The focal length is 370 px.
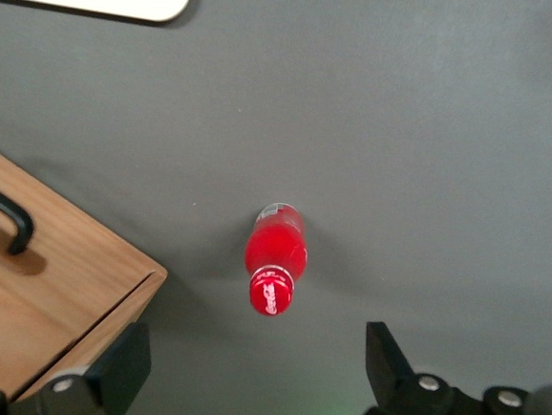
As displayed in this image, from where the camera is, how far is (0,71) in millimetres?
383

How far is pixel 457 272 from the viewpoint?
0.42m

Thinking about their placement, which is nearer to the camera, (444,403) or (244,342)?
(444,403)

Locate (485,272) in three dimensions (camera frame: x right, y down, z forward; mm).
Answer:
(242, 74, 423)

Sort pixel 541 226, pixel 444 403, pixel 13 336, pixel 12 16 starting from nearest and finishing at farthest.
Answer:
pixel 444 403
pixel 13 336
pixel 12 16
pixel 541 226

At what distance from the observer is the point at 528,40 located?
0.37m

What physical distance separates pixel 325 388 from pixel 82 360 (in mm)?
308

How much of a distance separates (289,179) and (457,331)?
0.27 metres

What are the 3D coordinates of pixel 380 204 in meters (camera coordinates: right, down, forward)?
(0.116, -0.004, 0.408)

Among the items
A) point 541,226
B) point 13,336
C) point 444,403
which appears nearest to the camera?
point 444,403

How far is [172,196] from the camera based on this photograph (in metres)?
0.41

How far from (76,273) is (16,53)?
9.83 inches

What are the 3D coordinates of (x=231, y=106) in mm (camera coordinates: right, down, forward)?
(-47, -107, 388)

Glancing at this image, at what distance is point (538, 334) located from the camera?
0.44 metres

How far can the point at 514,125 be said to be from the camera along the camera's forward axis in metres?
0.39

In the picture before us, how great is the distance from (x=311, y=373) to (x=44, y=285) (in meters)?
0.31

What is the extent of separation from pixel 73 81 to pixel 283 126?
0.23 meters

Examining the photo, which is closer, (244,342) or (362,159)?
(362,159)

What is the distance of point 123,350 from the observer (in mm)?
120

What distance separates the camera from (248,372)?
451 mm

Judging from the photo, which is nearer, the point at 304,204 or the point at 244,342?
the point at 304,204

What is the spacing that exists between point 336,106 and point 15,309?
0.33 meters

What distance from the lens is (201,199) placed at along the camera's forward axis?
0.41 meters
